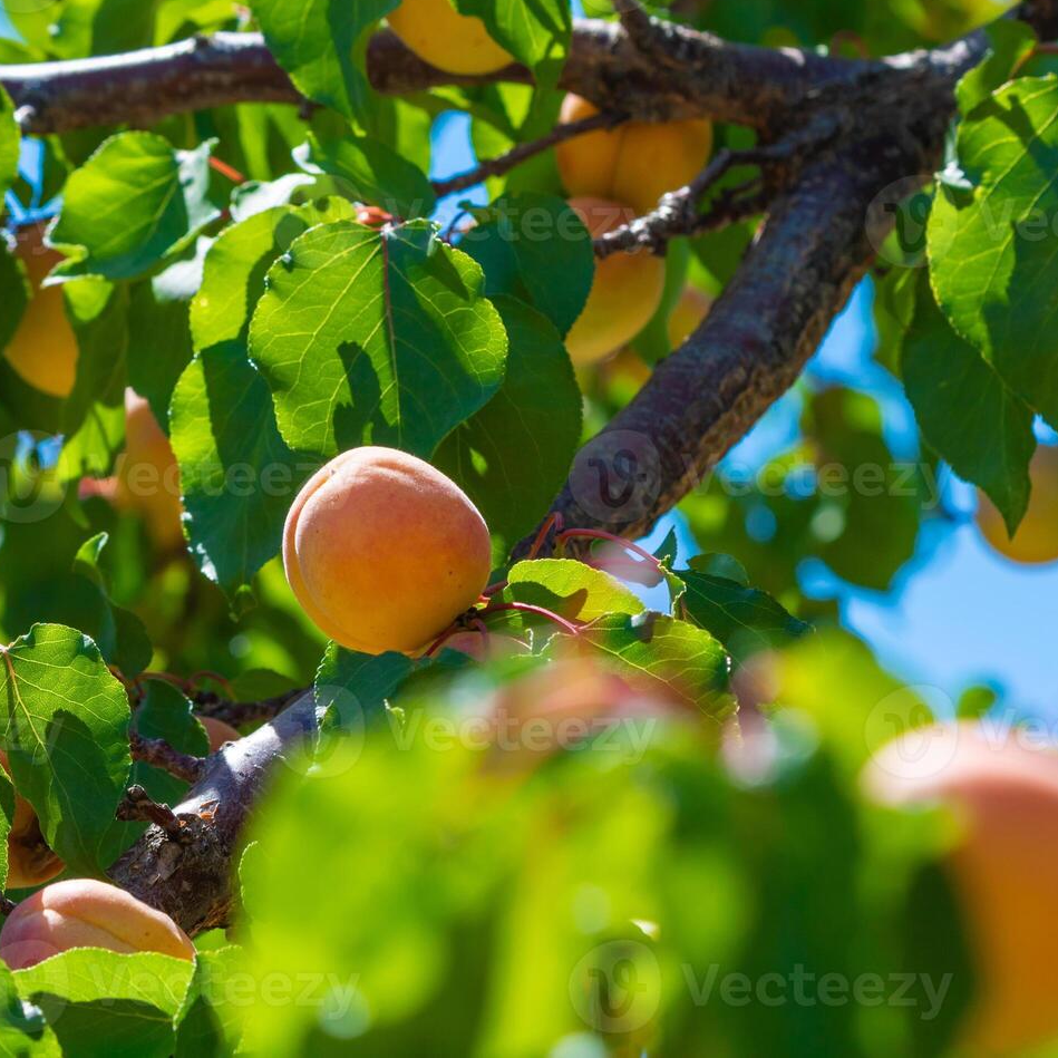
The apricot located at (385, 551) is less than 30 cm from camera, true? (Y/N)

N.

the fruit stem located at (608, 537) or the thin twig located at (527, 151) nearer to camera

fruit stem

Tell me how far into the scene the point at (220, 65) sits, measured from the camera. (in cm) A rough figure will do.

74

